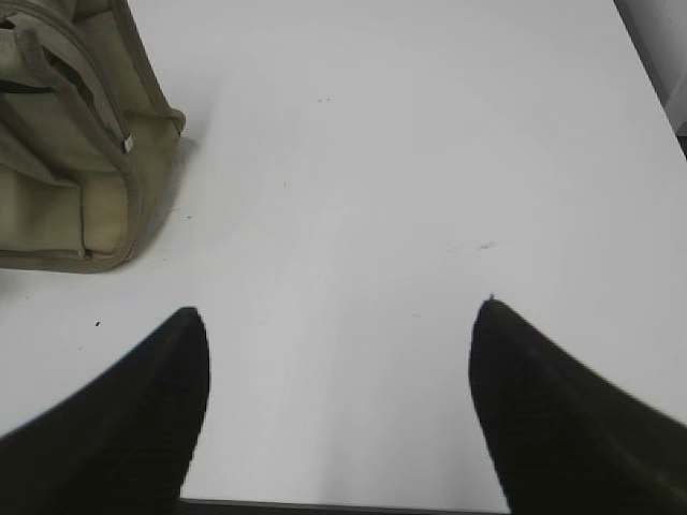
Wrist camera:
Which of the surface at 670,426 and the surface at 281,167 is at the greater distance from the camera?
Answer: the surface at 281,167
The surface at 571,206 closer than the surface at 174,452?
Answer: nope
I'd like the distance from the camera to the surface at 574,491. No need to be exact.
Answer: ~0.07 m
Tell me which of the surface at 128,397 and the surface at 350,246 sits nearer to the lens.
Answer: the surface at 128,397
